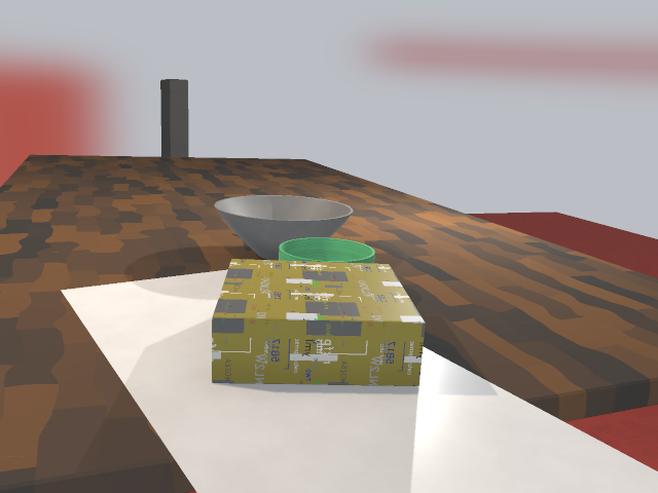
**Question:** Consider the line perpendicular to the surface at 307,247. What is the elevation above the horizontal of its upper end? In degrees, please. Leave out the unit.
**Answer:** 2

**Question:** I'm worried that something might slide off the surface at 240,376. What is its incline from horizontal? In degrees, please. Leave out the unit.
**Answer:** 90

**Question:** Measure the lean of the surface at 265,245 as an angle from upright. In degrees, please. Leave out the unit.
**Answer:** 44

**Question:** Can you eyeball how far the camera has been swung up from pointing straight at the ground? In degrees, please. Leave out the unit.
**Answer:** 76

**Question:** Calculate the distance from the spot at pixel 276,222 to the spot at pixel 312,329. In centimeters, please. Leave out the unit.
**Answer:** 33.0

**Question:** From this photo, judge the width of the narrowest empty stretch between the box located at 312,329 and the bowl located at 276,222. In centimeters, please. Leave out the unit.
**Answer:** 14.4

